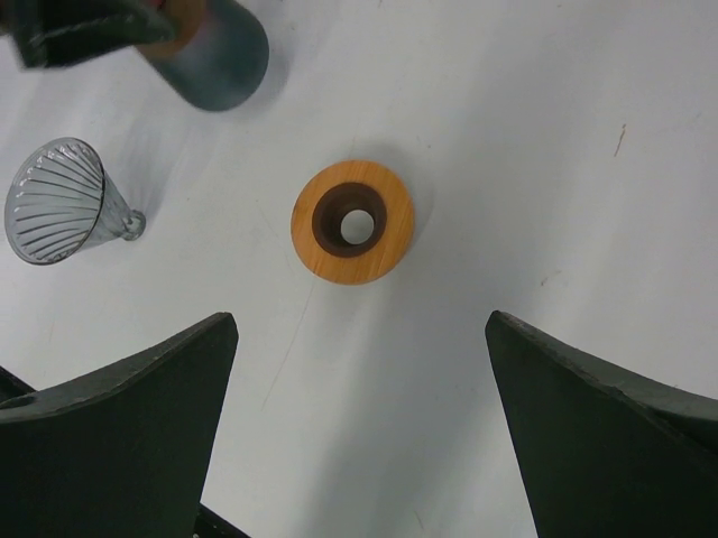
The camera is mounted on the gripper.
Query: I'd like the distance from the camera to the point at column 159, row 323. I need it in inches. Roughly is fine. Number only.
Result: 16
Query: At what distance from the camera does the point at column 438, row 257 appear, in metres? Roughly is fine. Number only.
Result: 0.34
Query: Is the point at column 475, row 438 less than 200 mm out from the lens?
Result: no
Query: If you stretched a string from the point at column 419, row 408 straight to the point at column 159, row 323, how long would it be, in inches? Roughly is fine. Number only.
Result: 10
